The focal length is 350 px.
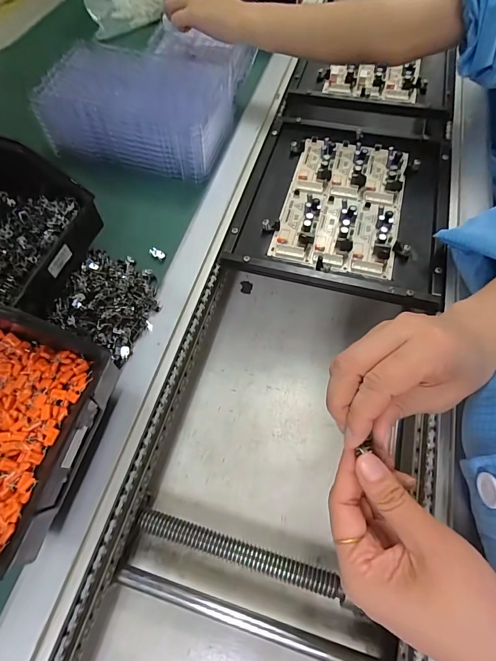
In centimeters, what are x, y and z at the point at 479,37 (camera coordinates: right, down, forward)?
(22.8, -29.0, 34.7)

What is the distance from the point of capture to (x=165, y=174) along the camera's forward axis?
0.441m

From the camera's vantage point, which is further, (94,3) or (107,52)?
(94,3)

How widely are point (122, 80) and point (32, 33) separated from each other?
0.321 meters

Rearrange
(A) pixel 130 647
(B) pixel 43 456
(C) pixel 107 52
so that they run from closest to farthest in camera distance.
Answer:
(B) pixel 43 456, (A) pixel 130 647, (C) pixel 107 52

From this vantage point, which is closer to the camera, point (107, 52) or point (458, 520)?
point (458, 520)

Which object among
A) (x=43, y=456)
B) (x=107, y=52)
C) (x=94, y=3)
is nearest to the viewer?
(x=43, y=456)

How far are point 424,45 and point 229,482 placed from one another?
20.59 inches

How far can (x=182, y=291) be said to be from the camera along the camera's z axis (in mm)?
377

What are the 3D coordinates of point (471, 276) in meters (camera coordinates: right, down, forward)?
(0.223, -0.054, 0.351)

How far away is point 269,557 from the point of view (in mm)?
326

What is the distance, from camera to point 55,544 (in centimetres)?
26.1

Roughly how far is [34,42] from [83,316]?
556mm

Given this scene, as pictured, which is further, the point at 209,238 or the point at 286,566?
the point at 209,238

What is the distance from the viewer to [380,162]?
45.1cm

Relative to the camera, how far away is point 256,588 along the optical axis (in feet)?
1.120

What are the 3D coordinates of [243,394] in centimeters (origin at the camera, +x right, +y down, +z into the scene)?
(-0.6, 7.9, 43.1)

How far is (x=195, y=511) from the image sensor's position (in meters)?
0.373

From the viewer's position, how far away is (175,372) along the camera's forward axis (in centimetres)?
33.9

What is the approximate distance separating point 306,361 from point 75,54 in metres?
0.478

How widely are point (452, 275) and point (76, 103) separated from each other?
17.79 inches

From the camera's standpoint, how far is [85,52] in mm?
441

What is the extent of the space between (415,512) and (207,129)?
0.419 meters
